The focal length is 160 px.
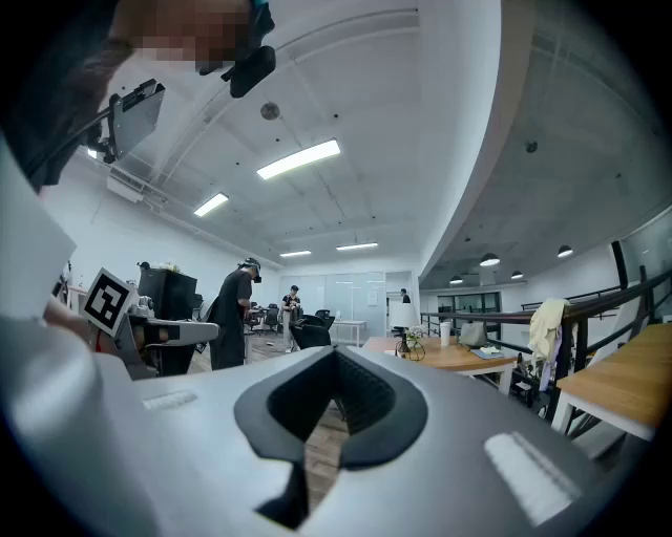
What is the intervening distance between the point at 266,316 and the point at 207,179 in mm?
4759

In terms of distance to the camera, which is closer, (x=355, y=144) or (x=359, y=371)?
(x=359, y=371)

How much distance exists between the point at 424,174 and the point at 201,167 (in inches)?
183.56

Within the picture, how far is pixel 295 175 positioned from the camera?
9.975 feet

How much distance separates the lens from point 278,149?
2365mm

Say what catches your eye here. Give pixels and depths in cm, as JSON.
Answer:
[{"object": "lamp", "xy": [401, 316], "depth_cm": 105.8}]

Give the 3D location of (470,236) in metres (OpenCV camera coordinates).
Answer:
(4.117, -0.969, 3.965)

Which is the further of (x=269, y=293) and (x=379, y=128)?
(x=269, y=293)

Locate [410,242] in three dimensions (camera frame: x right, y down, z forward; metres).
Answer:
(2.496, -0.859, 5.072)

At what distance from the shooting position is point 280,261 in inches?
243.44

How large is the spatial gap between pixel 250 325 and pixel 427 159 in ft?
21.176

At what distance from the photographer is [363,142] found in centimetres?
224.4

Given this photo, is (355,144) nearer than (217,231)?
Yes

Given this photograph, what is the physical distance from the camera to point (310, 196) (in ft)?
12.134

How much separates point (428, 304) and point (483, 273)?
8.860 feet

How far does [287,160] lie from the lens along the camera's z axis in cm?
172.7

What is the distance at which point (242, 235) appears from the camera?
4801 millimetres

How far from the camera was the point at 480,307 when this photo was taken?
17.758 ft
